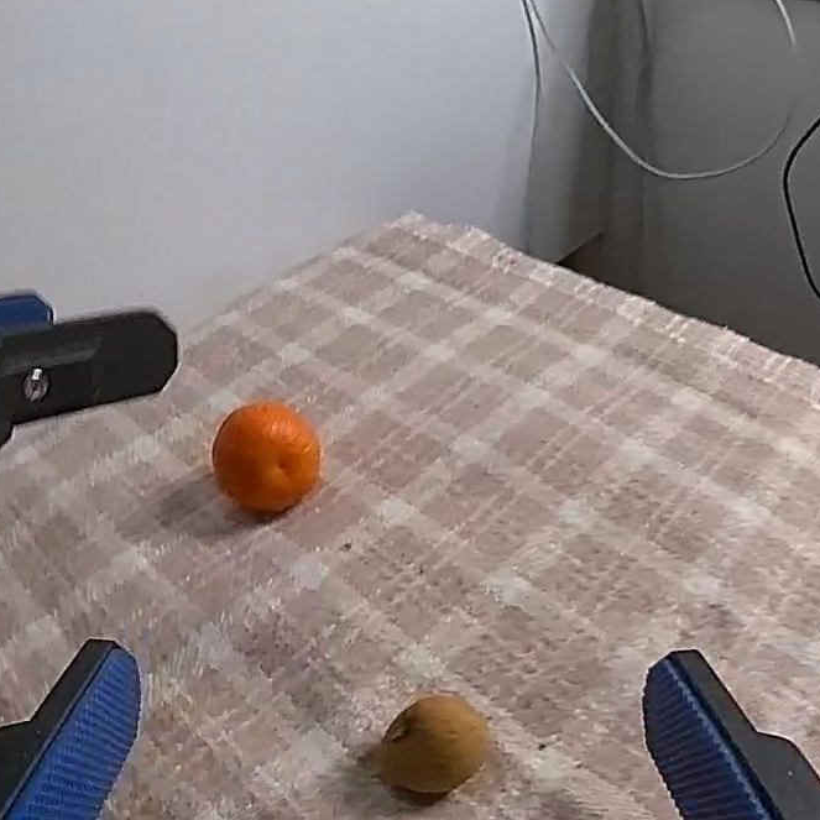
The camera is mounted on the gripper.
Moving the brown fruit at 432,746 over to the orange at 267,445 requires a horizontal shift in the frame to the left.
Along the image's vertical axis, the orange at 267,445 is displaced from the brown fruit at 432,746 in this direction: up.
